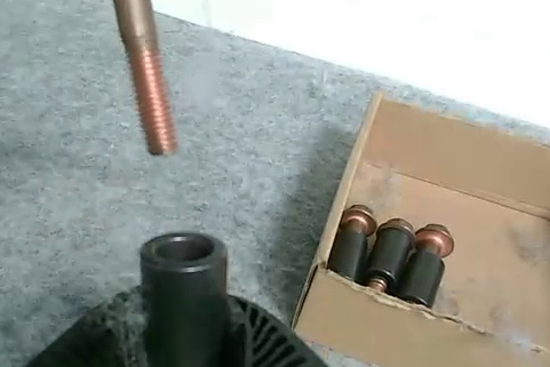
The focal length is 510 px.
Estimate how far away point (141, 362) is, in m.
0.110
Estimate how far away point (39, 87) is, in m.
0.377
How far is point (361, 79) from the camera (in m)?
0.451
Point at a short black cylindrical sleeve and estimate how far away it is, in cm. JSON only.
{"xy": [183, 273], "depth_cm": 10.0}
